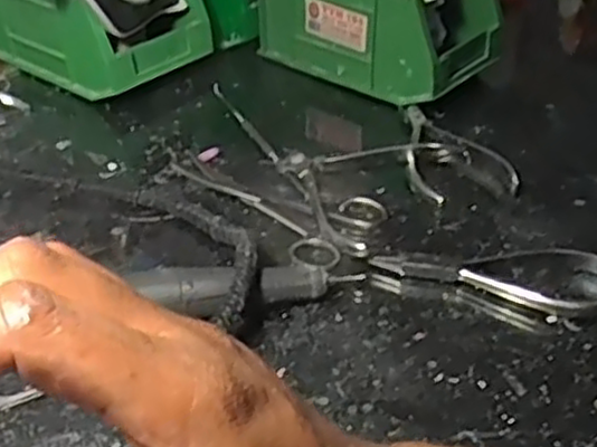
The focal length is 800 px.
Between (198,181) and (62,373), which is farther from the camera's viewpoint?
(198,181)

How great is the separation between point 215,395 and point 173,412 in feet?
0.034

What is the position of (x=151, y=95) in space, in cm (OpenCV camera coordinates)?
(-11.2, -9.7, 60.8)

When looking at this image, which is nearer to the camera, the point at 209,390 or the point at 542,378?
the point at 209,390

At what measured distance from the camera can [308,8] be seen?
2.001 ft

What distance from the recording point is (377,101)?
0.600 m

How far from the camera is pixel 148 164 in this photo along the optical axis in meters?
0.525

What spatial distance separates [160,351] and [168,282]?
0.207m

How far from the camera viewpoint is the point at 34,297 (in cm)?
17.1

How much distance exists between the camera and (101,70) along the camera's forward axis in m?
0.571

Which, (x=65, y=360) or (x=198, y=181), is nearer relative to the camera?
(x=65, y=360)

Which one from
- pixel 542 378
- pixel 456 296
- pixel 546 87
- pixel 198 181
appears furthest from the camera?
pixel 546 87

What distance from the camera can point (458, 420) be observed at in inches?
13.77

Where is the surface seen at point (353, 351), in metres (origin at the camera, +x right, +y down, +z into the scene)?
(0.027, 0.062, 0.385)

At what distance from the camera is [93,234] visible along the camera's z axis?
0.464 metres

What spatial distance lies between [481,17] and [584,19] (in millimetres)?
236

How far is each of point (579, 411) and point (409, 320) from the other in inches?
3.59

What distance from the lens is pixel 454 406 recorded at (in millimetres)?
357

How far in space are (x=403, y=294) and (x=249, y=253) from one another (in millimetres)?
87

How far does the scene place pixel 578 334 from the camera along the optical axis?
39.0 centimetres

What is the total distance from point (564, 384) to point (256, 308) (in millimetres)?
150

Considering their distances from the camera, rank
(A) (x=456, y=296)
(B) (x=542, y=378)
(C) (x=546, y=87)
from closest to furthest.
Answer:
(B) (x=542, y=378) < (A) (x=456, y=296) < (C) (x=546, y=87)

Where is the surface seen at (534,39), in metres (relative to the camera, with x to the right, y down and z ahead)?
(0.253, -0.197, 0.858)
